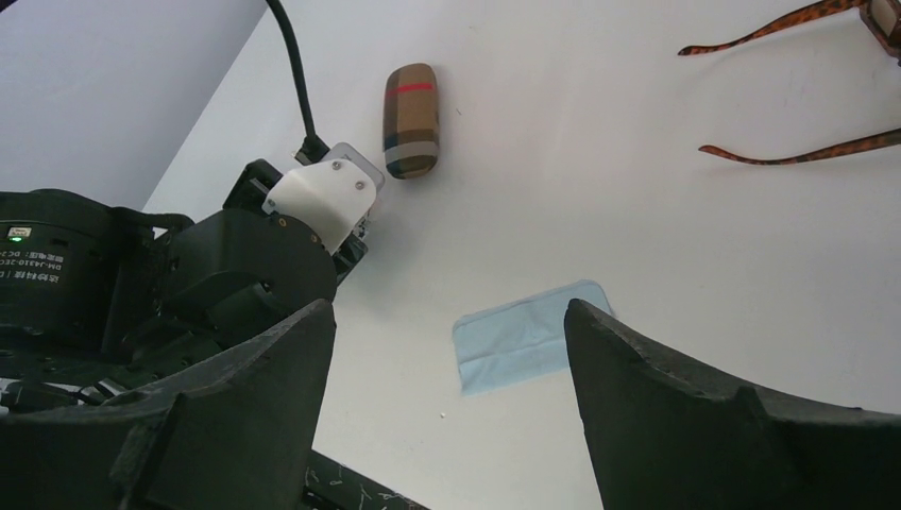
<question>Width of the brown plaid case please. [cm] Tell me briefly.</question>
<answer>6.1 centimetres or so.</answer>
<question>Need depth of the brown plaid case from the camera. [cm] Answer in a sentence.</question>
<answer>The brown plaid case sits about 51.6 centimetres away.</answer>
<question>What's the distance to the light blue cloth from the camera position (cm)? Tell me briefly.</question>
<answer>Roughly 39.2 centimetres from the viewpoint.</answer>
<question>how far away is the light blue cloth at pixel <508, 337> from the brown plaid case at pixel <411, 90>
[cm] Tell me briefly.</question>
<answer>Straight line: 30.0 centimetres.</answer>
